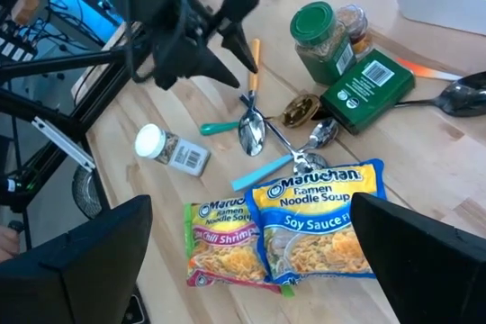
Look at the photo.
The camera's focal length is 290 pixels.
horizontal and vertical fingertip correction for the herb jar @ (351,14): right by 12 cm, then up by 9 cm
sideways and up-down fingertip shift to the green-lidded jar @ (319,32): right by 7 cm, then up by 7 cm
the white-lidded spice jar @ (158,145) offset from the fingertips along pointing direction: 25 cm
the green box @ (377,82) forward offset from the jaw tips along the approach axis: 23 cm
the white-lidded spice jar @ (158,145) side-to-side offset from the fingertips: left by 10 cm
gripper centering move for the green box: right by 15 cm, then up by 2 cm
distance from camera to the green-lidded jar @ (319,32): 28 cm
